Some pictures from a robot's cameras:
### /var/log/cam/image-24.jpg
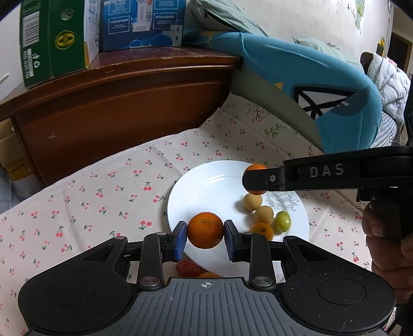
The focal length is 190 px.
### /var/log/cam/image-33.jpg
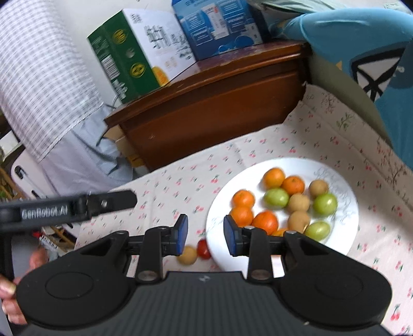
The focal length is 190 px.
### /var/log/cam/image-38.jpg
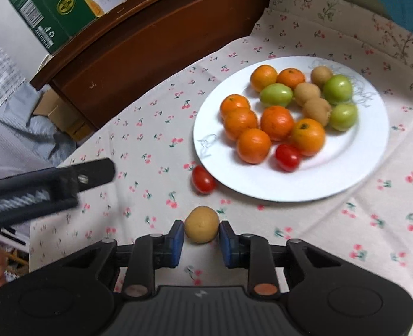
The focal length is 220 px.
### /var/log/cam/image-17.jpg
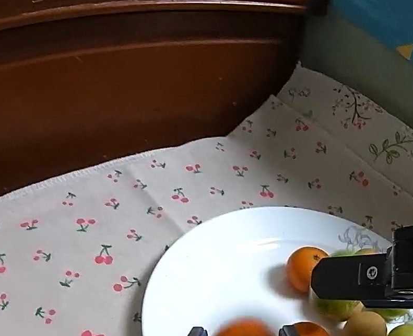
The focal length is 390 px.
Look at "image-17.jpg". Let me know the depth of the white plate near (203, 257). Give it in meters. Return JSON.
{"answer_m": 0.250}
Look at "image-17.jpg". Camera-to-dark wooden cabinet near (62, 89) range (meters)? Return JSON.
{"answer_m": 0.316}
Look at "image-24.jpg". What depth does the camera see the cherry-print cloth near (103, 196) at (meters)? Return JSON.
{"answer_m": 0.260}
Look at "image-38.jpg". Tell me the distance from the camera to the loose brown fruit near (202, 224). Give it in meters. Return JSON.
{"answer_m": 0.142}
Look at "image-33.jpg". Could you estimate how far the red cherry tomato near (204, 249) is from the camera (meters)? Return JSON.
{"answer_m": 0.231}
